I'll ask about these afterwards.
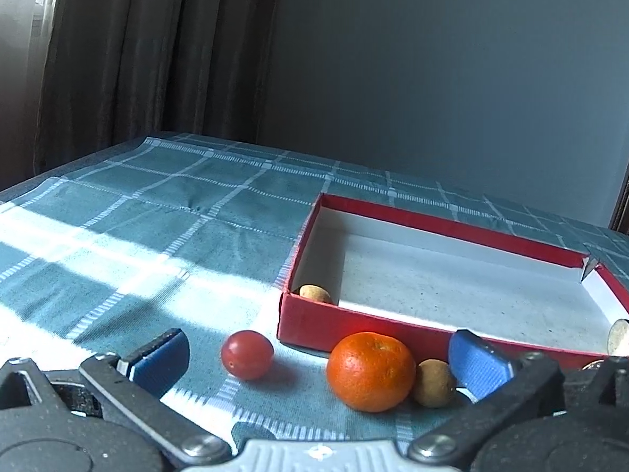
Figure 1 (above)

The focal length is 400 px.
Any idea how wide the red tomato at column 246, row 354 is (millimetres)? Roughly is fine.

About 26 mm

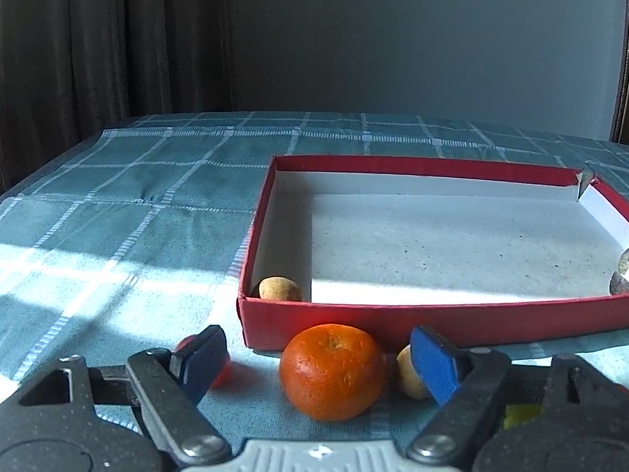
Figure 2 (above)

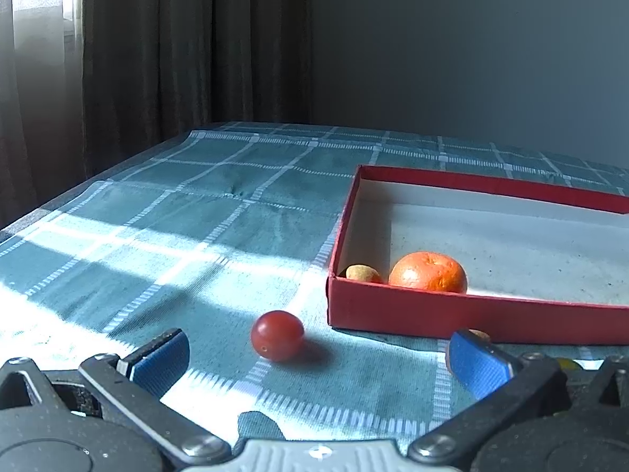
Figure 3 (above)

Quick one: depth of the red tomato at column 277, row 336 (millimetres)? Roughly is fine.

About 184 mm

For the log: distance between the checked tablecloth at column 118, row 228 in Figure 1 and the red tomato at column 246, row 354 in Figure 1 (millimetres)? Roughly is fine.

About 191 mm

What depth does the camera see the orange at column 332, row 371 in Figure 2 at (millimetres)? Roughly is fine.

About 145 mm

